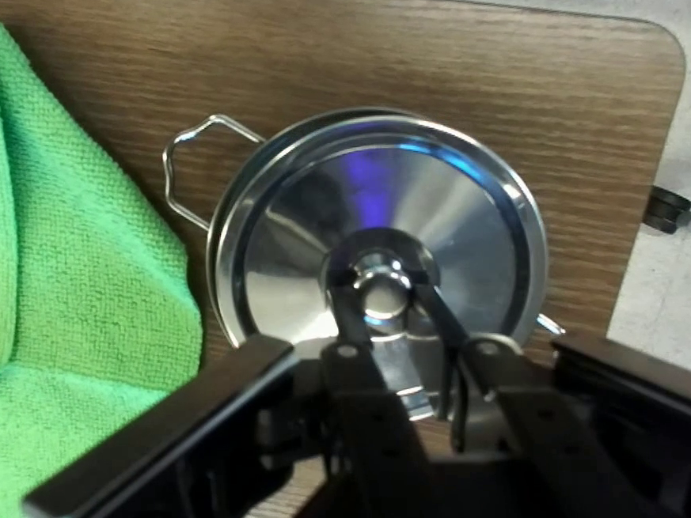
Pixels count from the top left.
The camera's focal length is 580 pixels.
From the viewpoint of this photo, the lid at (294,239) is 18.1 cm away.
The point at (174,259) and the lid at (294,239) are 5.7 cm apart.
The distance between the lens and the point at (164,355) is 23.3 cm.
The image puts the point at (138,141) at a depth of 22.2 cm.
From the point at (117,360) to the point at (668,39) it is 23.5 cm.
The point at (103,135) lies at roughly 22.1 cm from the camera.
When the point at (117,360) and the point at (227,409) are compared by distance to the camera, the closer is the point at (227,409).
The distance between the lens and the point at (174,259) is 21.2 cm.
